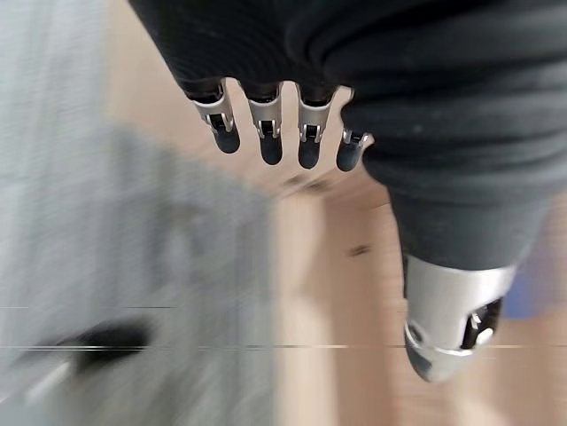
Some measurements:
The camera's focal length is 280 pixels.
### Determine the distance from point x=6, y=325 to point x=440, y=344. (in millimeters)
557 millimetres.

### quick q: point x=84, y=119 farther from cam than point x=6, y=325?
Yes.

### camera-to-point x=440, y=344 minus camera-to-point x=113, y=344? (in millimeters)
-387 millimetres.

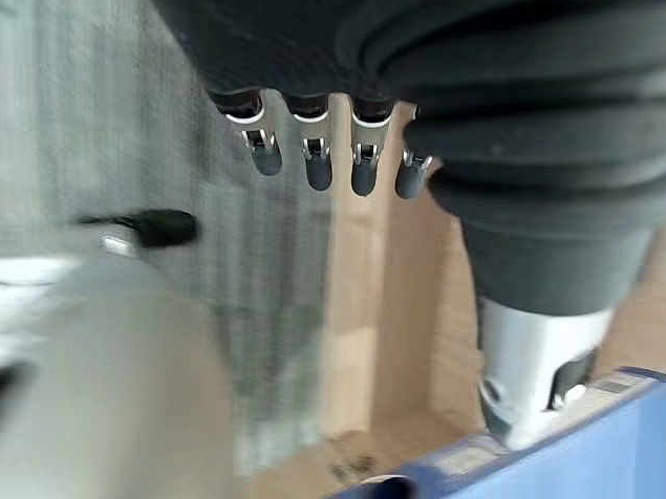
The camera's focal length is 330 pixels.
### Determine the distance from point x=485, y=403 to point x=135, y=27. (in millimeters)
623 millimetres.

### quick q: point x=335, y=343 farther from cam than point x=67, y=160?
Yes.

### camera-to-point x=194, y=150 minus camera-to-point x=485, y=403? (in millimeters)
472 millimetres.

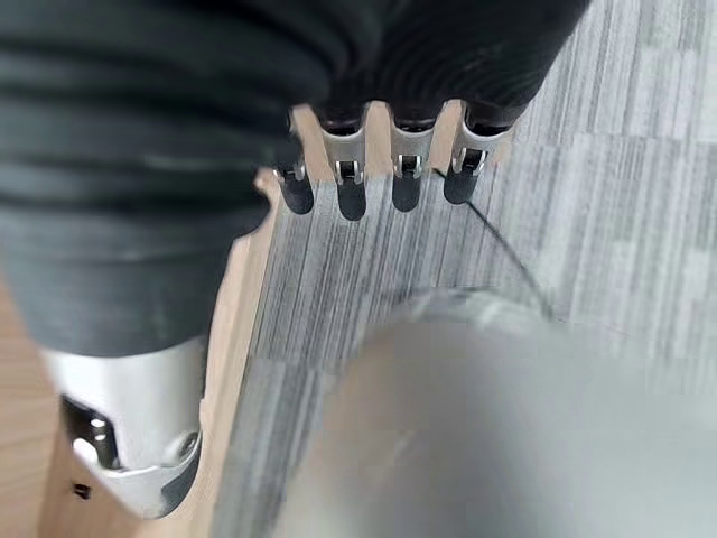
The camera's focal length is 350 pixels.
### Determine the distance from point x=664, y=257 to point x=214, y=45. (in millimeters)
639 millimetres.

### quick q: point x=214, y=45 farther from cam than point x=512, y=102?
No.

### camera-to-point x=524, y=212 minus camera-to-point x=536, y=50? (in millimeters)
467 millimetres.

